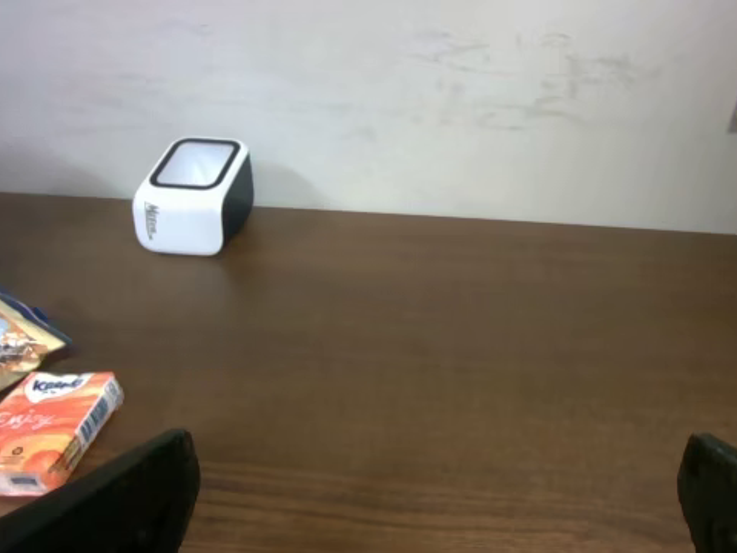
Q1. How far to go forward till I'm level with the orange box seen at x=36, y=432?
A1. ~13.5 cm

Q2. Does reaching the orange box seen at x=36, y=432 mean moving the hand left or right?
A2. Left

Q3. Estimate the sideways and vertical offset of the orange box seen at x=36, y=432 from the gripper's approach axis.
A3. Left by 21.9 cm, down by 11.8 cm

